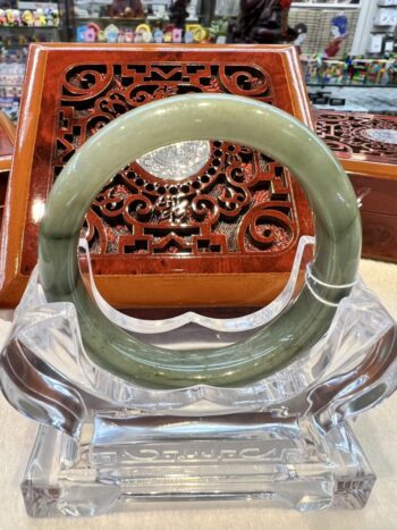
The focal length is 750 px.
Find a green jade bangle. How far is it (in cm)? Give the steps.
Pixel: (184, 128)
Edges: (39, 262), (359, 215)
Apparent span = sqrt((359 - 39)^2 + (262 - 215)^2) = 323 px
Physical span: about 7.2 cm
Distance = focal length * physical span / apparent span = 750 * 7.2 / 323 = 16.7 cm
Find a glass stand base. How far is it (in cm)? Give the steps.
Pixel: (195, 463)
Edges: (28, 467), (365, 463)
Apparent span = sqrt((365 - 28)^2 + (467 - 463)^2) = 337 px
Physical span: about 8.2 cm
Distance = focal length * physical span / apparent span = 750 * 8.2 / 337 = 18.2 cm
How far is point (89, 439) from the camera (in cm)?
18.8
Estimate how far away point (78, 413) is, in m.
0.178
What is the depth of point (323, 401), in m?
0.181
